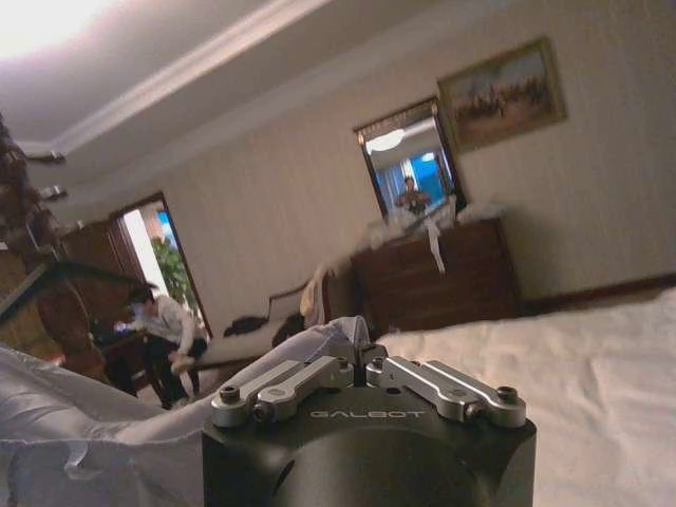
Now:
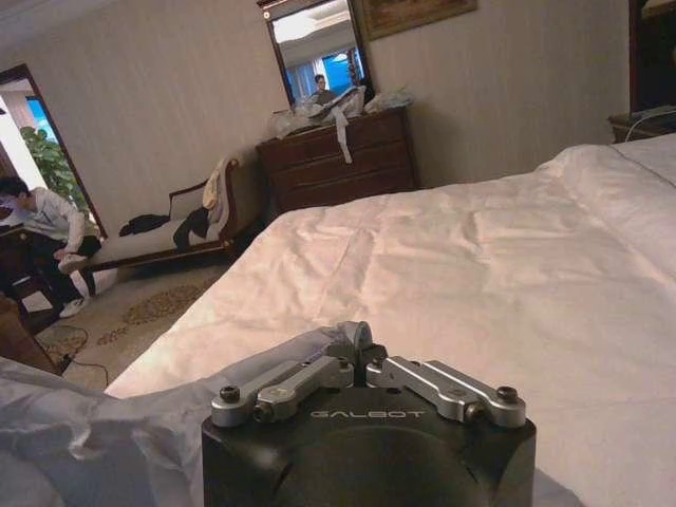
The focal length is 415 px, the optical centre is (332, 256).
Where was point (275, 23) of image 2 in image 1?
[367, 143]
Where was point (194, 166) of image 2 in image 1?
[293, 272]
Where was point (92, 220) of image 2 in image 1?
[201, 321]
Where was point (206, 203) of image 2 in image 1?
[303, 310]
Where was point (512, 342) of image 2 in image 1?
out of view
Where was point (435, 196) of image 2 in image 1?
[542, 331]
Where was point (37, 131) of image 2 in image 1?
[163, 240]
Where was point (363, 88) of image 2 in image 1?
[454, 197]
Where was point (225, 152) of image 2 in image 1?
[322, 261]
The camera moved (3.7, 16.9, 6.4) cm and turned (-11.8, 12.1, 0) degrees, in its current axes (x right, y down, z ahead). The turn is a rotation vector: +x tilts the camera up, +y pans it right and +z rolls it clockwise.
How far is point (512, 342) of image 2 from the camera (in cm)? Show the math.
Match in image 1: out of view, so can't triangulate
Depth ≈ 62.9 cm
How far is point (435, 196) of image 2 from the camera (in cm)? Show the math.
Match in image 1: (542, 331)
Lens distortion: small
With the camera's turn undone = (542, 331) rotated by (11.8, -12.1, 0) degrees = (439, 242)
Parallax in y = 242 − 196 = 46 px
Pixels from centre = 242 − 256 = -14 px
Depth = (focal length × move down − pixels from centre × move ahead) ÷ parallax = (415 × 16.9 − (-14) × 6.4) ÷ 46 = (7013.5 − (-89.6)) ÷ 46 = 7103.1 ÷ 46 = 154.4 cm
